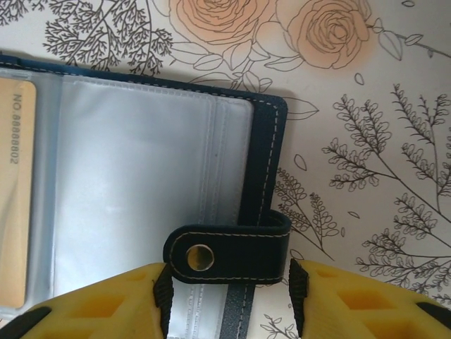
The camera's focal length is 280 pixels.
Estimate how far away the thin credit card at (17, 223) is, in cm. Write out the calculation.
Actual size ≈ 8.5 cm
Edge pixels: (17, 80), (17, 307)
Size in the image = 307 - 80 = 227 px
Depth = focal length × actual size / size in the image = 280 × 8.5 / 227 = 10.5 cm
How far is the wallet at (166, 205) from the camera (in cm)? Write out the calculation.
Actual size ≈ 10.2 cm
Edge pixels: (14, 187), (289, 221)
Size in the image = √((289 - 14)² + (221 - 187)²) = 277 px
Depth = focal length × actual size / size in the image = 280 × 10.2 / 277 = 10.3 cm
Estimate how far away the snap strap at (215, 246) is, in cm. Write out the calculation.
Actual size ≈ 4.1 cm
Edge pixels: (164, 246), (287, 247)
Size in the image = √((287 - 164)² + (247 - 246)²) = 123 px
Depth = focal length × actual size / size in the image = 280 × 4.1 / 123 = 9.3 cm
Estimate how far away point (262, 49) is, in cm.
10.0
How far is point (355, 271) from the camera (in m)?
0.109
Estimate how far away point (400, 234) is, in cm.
10.6
